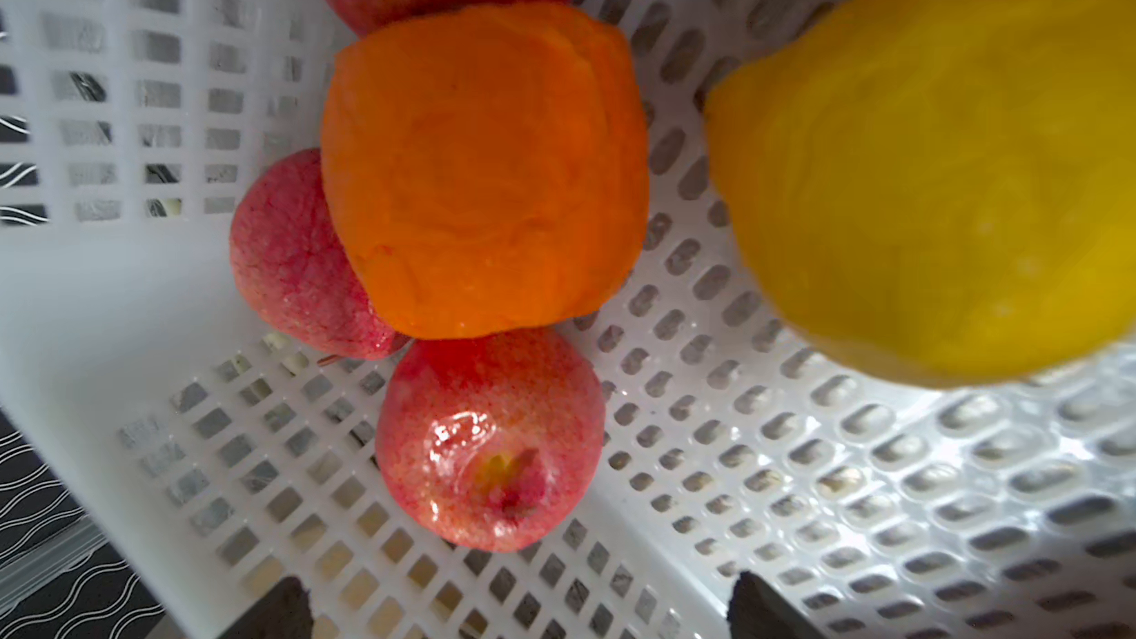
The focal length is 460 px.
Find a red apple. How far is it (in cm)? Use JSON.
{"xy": [486, 437], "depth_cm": 10.6}
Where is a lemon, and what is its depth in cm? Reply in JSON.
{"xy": [956, 165], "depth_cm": 5.0}
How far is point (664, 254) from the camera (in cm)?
12.2
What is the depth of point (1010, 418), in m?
0.10
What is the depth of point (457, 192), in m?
0.07
